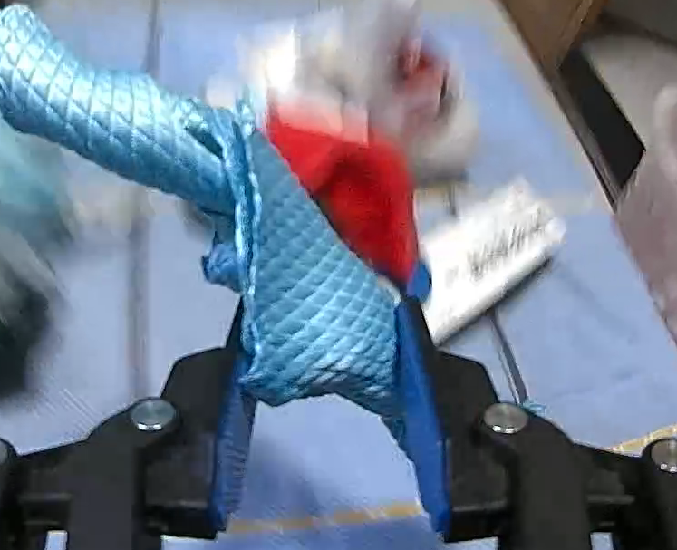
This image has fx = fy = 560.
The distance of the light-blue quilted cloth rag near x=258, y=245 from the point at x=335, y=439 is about 6 inches.
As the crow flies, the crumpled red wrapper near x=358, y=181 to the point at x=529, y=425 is 7 inches.
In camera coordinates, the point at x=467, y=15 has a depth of 57 inches.
